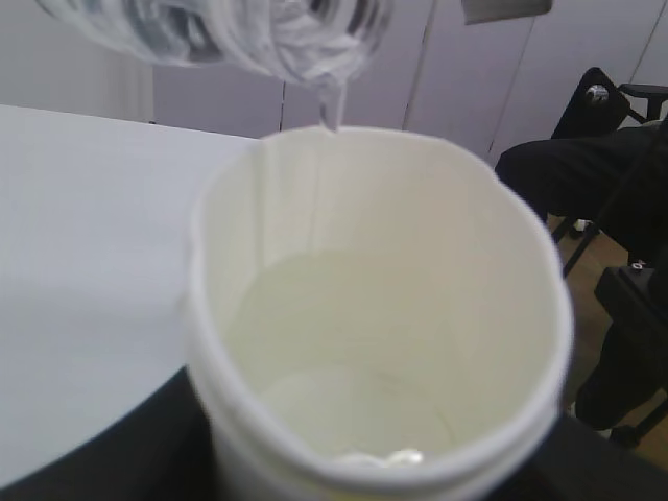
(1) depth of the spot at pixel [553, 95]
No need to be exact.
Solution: That's 179 centimetres.
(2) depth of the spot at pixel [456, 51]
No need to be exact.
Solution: That's 163 centimetres.
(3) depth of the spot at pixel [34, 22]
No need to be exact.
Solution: That's 86 centimetres.
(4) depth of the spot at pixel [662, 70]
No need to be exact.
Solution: That's 181 centimetres.
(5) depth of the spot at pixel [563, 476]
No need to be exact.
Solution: That's 6 centimetres.
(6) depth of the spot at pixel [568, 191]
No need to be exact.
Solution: That's 120 centimetres.
